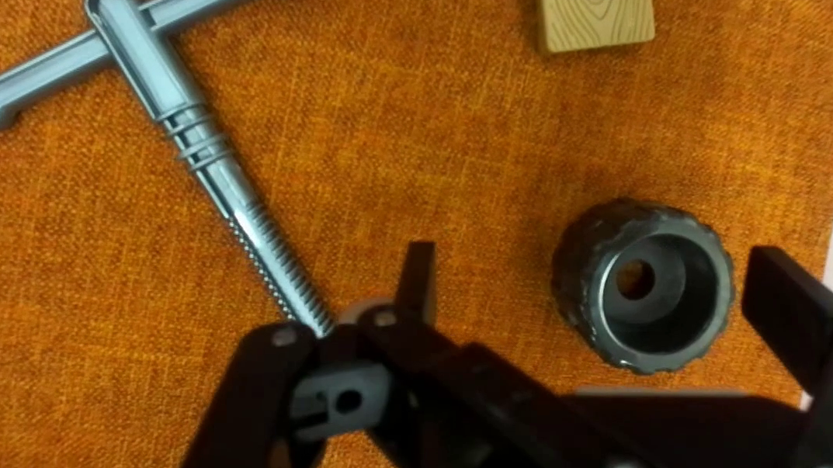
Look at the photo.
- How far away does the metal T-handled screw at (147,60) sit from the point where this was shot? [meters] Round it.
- 0.16 m.
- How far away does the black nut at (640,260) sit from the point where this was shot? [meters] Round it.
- 0.20 m.
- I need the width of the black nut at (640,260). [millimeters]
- 60 mm.
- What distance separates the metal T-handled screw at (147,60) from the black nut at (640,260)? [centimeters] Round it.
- 17 cm.
